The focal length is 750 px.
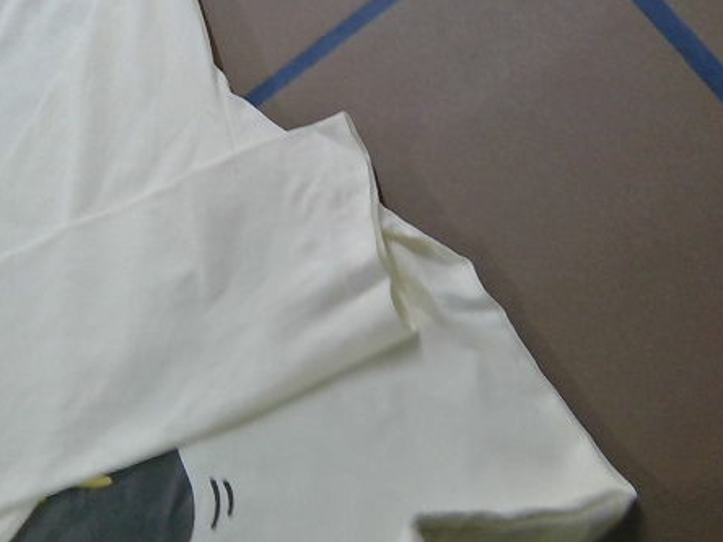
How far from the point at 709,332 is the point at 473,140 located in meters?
0.127

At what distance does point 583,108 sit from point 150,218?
22.0cm

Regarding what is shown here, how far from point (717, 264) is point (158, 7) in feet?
1.043

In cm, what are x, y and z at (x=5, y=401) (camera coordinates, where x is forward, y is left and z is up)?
(39.7, 18.8, -6.9)

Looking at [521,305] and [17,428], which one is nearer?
[521,305]

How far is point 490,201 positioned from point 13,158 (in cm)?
28.0

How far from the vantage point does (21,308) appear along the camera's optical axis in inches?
15.96

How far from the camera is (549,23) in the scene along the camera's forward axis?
34.3 cm

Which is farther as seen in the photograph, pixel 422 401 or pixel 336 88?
pixel 336 88

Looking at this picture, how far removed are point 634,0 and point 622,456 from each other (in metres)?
0.196

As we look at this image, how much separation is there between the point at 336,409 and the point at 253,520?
6.2cm

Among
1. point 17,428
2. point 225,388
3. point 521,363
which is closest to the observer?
point 521,363

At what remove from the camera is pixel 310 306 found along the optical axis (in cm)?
35.1

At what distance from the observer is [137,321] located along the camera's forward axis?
1.248ft

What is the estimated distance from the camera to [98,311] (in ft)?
1.276

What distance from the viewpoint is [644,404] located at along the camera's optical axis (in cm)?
29.9

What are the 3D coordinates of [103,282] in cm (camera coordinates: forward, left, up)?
(39.2, 13.5, -0.6)

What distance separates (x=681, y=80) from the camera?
0.318 m

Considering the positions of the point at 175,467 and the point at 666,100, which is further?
the point at 175,467

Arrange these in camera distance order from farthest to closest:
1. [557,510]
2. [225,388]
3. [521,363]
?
[225,388], [521,363], [557,510]

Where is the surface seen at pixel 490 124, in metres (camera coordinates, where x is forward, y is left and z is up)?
(0.342, -0.059, 0.067)

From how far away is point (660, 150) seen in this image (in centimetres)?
31.5

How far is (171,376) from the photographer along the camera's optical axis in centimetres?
36.8
